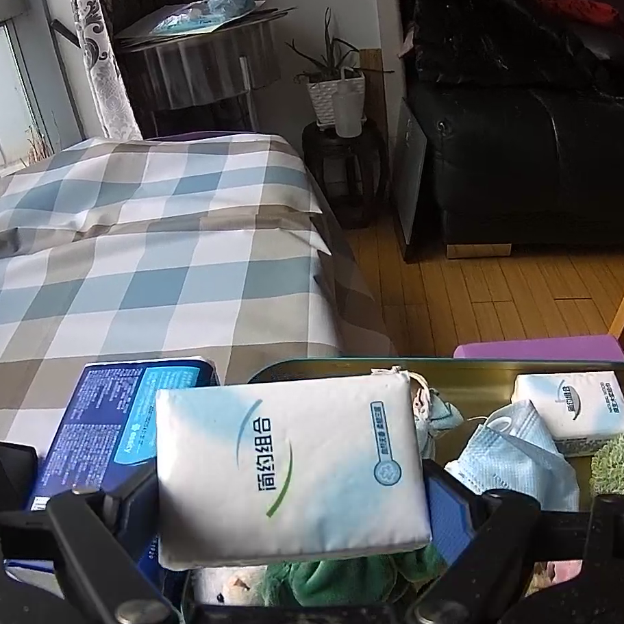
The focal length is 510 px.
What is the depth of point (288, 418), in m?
0.121
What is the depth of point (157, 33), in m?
0.798
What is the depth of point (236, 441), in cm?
11.8
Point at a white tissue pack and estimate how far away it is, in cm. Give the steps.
Location: (310, 470)
Endpoints: (159, 481), (419, 460)
Apparent size = √((419 − 159)² + (481 − 460)²) = 261 px
Actual size ≈ 6.1 cm
Depth = focal length × actual size / apparent size = 510 × 6.1 / 261 = 11.9 cm
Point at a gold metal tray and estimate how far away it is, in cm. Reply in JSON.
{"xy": [478, 386], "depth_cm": 32.2}
